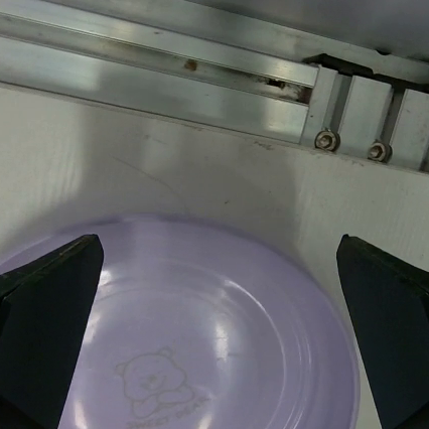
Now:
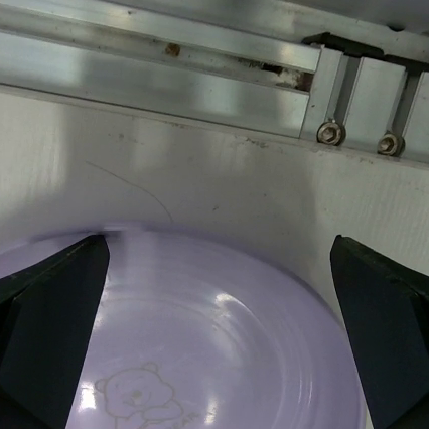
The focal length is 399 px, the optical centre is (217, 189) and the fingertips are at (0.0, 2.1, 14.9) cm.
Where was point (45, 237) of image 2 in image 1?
[70, 229]
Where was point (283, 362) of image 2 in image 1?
[285, 348]
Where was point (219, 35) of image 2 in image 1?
[229, 53]
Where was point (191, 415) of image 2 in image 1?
[201, 399]
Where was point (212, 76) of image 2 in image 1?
[224, 88]
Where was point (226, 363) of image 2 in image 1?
[233, 349]
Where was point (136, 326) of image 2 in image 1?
[152, 312]
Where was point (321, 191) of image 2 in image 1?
[319, 190]
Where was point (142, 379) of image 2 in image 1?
[157, 364]
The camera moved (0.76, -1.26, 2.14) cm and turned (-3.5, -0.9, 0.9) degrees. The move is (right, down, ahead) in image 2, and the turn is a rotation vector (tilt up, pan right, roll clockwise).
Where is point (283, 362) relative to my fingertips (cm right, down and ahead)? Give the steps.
In image 1: (285, 348)
Lens distortion: small
Without the rotation = (285, 348) rotated by (3.5, 0.9, -0.9) degrees = (292, 320)
Parallax in y = 320 − 362 = -42 px
Pixels from centre = 320 − 189 = 131 px
Depth = (focal length × move down − pixels from centre × move ahead) ÷ parallax = (399 × (-1.26) − 131 × 2.14) ÷ (-42) = (-502.74 − 280.34) ÷ (-42) = -783.08 ÷ (-42) = 18.6 cm
Right of the camera = (x − centre x) × depth ÷ focal length = (283 − 217) × 18.6 ÷ 399 = 3.1 cm
Down from the camera = (y − centre y) × depth ÷ focal length = (362 − 189) × 18.6 ÷ 399 = 8.1 cm
Offset = (right, down, depth) − fingertips = (3.1, 8.1, 18.6) − (0.0, 2.1, 14.9) = (3.1, 6.0, 3.7) cm
Would the fingertips close on that exact spot? no
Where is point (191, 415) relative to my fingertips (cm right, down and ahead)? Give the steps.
In image 1: (201, 399)
Lens distortion: small
Without the rotation = (201, 399) rotated by (3.5, 0.9, -0.9) degrees = (211, 369)
Parallax in y = 369 − 415 = -46 px
Pixels from centre = 369 − 189 = 180 px
Depth = (focal length × move down − pixels from centre × move ahead) ÷ parallax = (399 × (-1.26) − 180 × 2.14) ÷ (-46) = (-502.74 − 385.2) ÷ (-46) = -887.94 ÷ (-46) = 19.3 cm
Right of the camera ≈ -1.2 cm
Down from the camera ≈ 11.1 cm
Offset = (right, down, depth) − fingertips = (-1.2, 11.1, 19.3) − (0.0, 2.1, 14.9) = (-1.2, 9.0, 4.4) cm
Would the fingertips close on that exact spot? no
